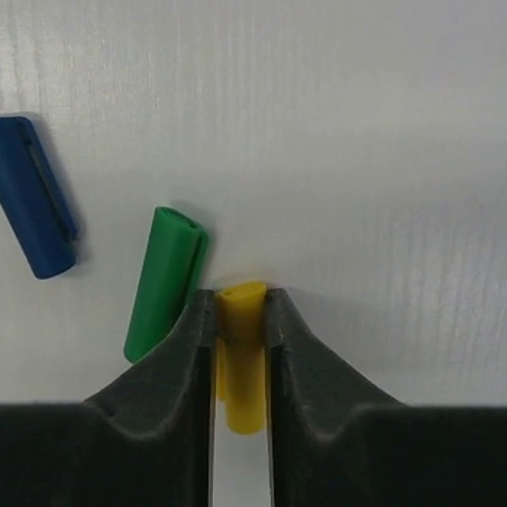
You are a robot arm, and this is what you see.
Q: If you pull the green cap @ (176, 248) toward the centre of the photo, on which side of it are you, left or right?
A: right
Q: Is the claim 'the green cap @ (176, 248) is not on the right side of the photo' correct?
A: yes
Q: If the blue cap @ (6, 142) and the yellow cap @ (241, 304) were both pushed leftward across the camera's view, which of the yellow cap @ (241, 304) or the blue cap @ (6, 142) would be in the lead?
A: the blue cap
